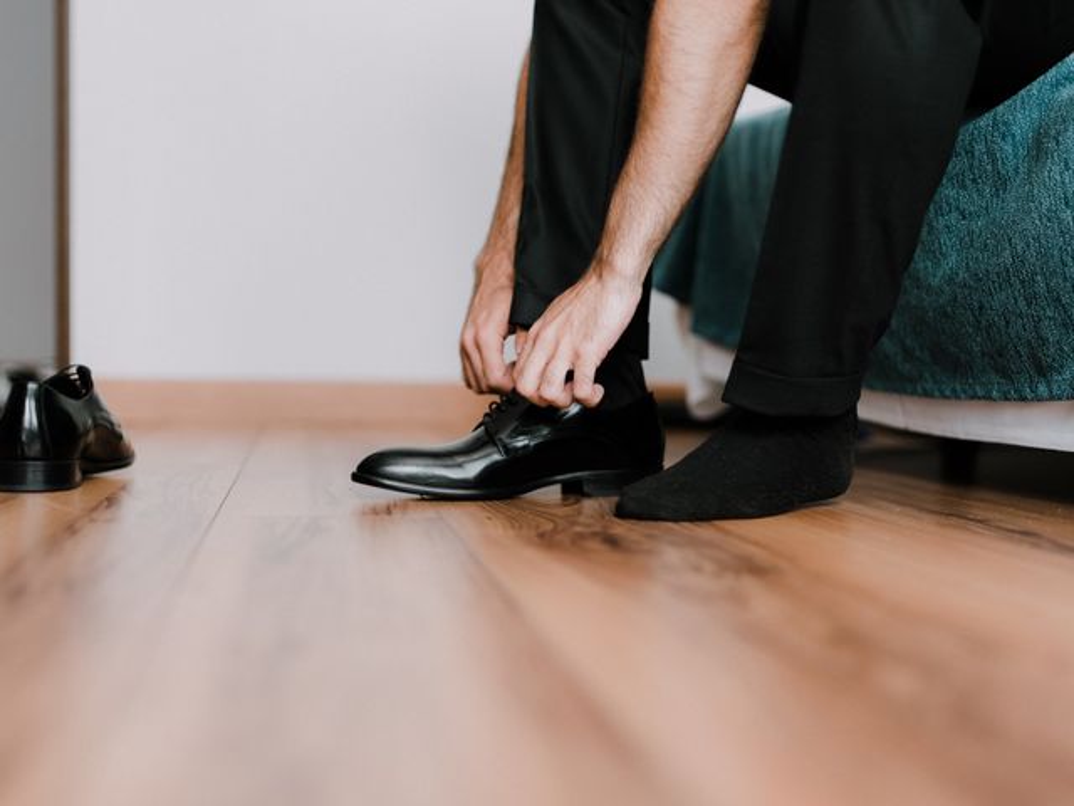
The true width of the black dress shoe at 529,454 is 0.09 meters.
